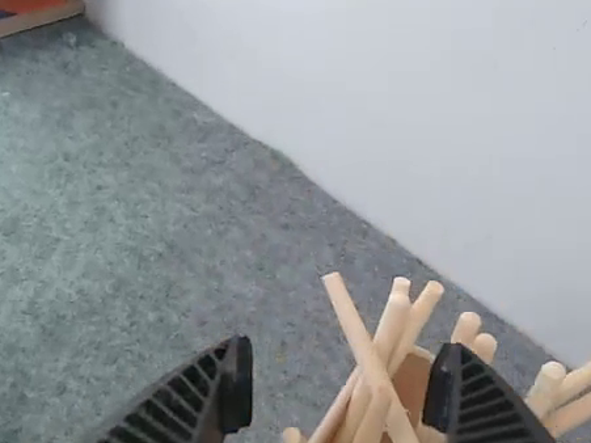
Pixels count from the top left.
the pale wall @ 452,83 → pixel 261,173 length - 15.6 centimetres.
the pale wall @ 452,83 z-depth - 34.6 centimetres.
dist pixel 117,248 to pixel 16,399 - 10.6 centimetres.
